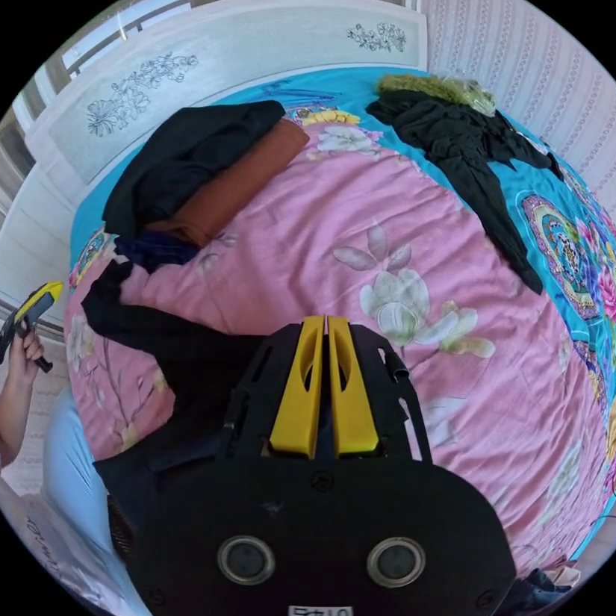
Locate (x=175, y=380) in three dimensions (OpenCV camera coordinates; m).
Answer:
(-0.163, 0.086, 0.220)

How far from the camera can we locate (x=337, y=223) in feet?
0.868

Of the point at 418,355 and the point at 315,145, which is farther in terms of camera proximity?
the point at 315,145

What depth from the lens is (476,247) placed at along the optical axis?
240 mm

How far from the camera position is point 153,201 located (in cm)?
20.6

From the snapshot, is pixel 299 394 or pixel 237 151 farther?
pixel 237 151

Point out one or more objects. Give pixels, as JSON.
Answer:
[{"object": "loose black garment", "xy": [472, 138]}, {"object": "long sleeve", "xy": [166, 339]}, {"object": "white headboard", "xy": [225, 49]}]

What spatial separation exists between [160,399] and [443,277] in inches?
15.28

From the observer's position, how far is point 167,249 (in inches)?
11.33

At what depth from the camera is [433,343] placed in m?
0.204

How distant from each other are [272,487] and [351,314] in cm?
19.9

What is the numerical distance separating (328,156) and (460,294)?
0.315 meters

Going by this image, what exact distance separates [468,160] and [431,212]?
236 millimetres

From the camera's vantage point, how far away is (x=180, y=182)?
0.210m

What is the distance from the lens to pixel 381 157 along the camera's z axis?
31.5 centimetres

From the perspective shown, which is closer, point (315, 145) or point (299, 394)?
point (299, 394)

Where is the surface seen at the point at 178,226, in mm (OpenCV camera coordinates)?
(-176, -111, 245)

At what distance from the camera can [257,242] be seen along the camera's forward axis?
0.887 feet
